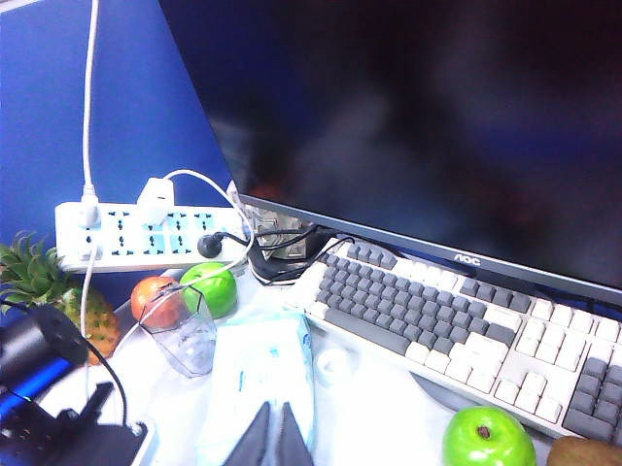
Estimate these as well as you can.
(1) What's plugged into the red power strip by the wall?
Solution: The power strip is white, not red.
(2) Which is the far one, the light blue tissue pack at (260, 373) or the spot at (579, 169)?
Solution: light blue tissue pack at (260, 373)
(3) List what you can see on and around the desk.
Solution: I can see a monitor, a keyboard, a power strip with cables, a pineapple, a red fruit, two green apples, a clear cup, a light blue pack, a brown object at the right edge and part of the gripper.
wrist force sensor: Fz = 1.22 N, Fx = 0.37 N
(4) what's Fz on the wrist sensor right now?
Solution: Fz reads 1.22 N.
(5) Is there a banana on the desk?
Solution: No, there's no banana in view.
